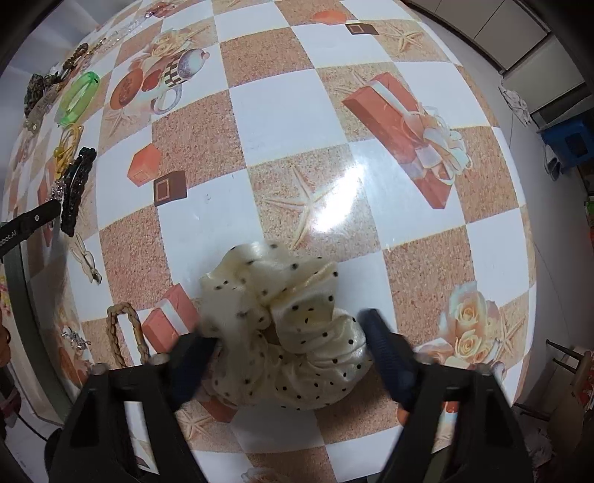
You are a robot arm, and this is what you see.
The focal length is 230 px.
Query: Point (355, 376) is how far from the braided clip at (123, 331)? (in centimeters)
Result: about 16.4cm
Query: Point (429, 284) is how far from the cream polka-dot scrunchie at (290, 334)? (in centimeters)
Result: about 8.9cm
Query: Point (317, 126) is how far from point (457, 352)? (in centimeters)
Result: about 17.6cm
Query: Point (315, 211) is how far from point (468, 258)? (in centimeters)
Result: about 10.5cm
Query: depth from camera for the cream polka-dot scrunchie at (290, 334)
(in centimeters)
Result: about 9.8cm
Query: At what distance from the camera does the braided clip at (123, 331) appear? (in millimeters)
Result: about 132mm
